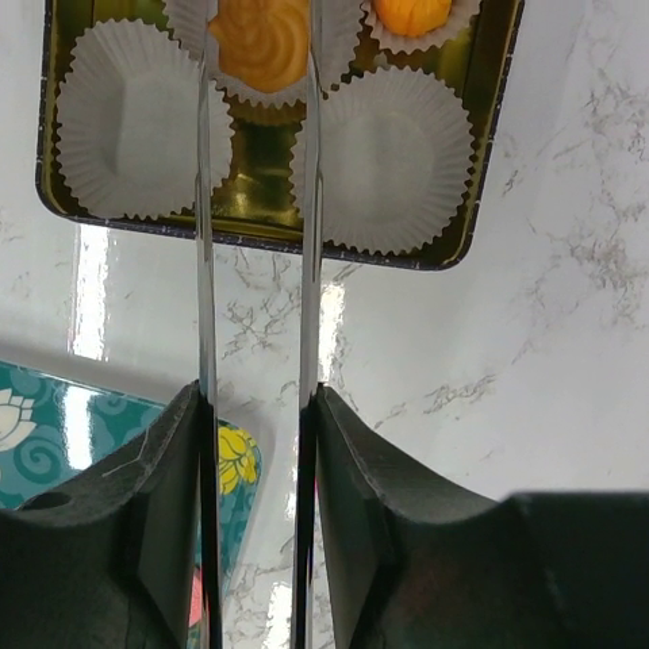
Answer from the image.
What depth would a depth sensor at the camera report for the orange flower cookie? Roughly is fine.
21 centimeters.
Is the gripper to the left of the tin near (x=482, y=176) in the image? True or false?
True.
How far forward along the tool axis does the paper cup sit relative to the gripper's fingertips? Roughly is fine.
13 centimeters.
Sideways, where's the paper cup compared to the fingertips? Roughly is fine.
4 centimeters to the right.
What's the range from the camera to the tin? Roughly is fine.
20 centimeters.
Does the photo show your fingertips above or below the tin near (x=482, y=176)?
Below.
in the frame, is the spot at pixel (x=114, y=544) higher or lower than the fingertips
Lower.
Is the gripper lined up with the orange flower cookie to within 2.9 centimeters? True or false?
False.
